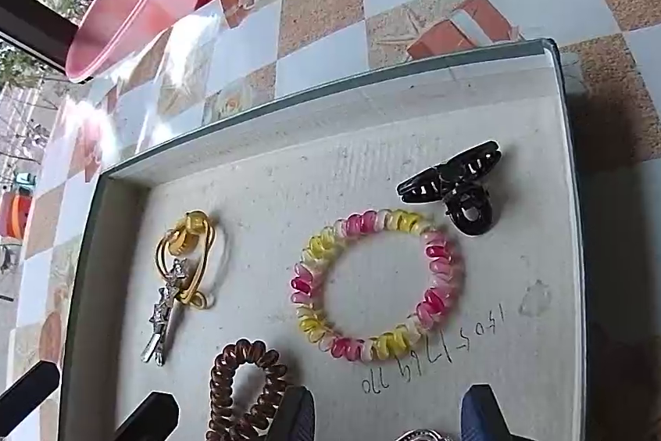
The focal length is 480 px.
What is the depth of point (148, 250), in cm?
28.5
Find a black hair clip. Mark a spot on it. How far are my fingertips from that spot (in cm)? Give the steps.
Where the fingertips would meet: at (389, 412), depth ≈ 12.9 cm
Black hair clip: at (451, 181), depth ≈ 18.1 cm
Forward = object depth - fingertip depth = 18.1 - 12.9 = 5.2 cm
Right of the fingertips ≈ 2.4 cm
Down from the fingertips ≈ -7.4 cm
Straight-line distance = √(forward² + right² + down²) = √(5.2² + 2.4² + (-7.4)²) = 9.4 cm
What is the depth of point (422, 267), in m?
0.192
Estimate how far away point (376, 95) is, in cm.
20.3
